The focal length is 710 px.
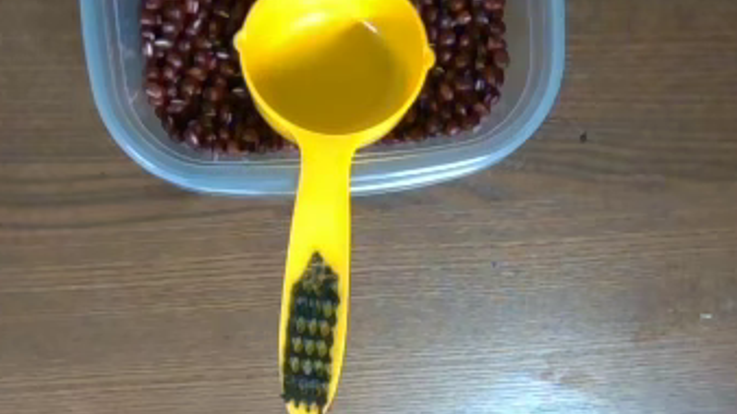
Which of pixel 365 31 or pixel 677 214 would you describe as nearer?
pixel 365 31

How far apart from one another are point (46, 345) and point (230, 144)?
0.424 feet

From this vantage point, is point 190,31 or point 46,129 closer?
point 190,31

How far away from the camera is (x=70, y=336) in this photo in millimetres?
306

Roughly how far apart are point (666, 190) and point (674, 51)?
63mm

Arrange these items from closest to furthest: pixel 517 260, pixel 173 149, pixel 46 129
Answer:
pixel 173 149 < pixel 46 129 < pixel 517 260

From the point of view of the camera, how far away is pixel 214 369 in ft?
1.03

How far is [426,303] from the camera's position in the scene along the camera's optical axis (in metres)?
0.32

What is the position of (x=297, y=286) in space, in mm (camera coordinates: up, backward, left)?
(-23, -200, 20)

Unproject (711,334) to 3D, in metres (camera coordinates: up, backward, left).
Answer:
(-0.061, -0.339, -0.163)

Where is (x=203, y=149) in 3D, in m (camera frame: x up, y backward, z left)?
(0.021, -0.258, 0.061)

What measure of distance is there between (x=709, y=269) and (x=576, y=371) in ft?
0.26

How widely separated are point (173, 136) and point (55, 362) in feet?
0.41

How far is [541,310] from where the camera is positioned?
32.9 centimetres

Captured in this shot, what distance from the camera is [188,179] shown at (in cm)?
23.8

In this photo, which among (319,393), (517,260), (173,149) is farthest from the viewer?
(517,260)

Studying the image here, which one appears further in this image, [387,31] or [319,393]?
[387,31]

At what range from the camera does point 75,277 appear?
11.96 inches

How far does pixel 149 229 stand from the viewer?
0.30 meters

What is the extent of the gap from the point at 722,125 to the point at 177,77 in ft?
0.80

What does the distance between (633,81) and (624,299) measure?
0.329ft

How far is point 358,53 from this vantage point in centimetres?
25.0

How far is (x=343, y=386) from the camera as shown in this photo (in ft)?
1.05
